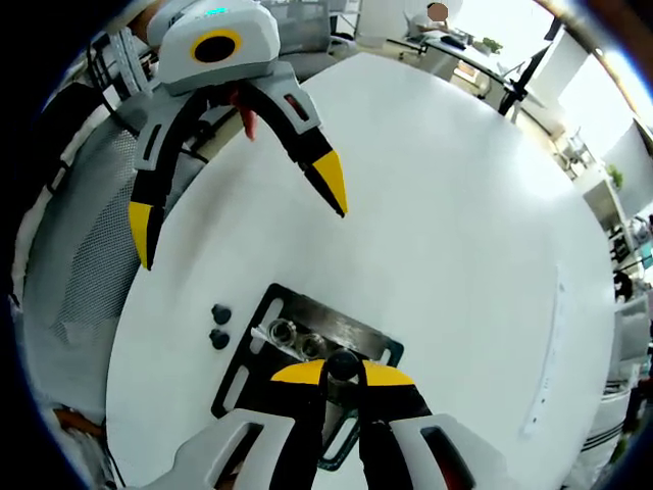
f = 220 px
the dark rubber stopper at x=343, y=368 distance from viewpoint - 4.6 in
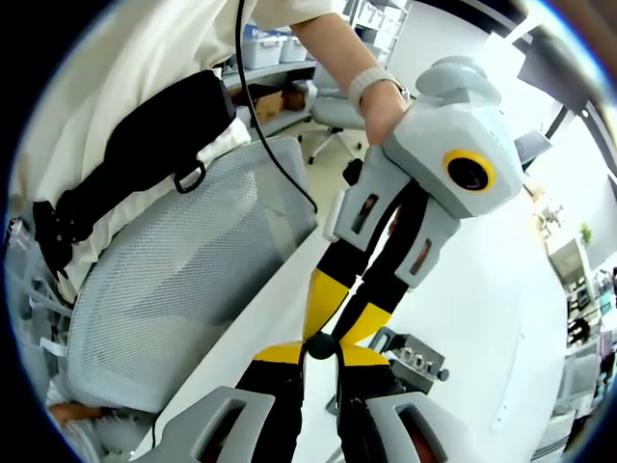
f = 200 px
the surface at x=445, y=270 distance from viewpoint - 13.5 in
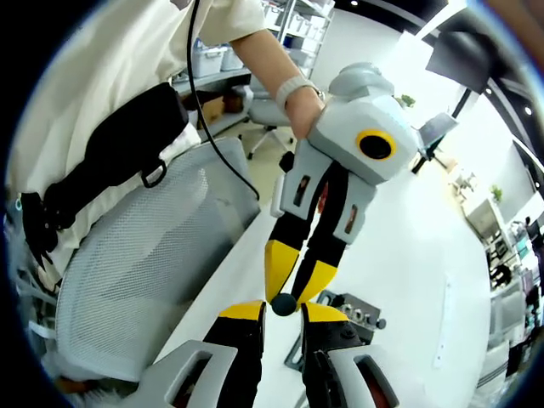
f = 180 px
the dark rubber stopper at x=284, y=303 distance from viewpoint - 4.5 in
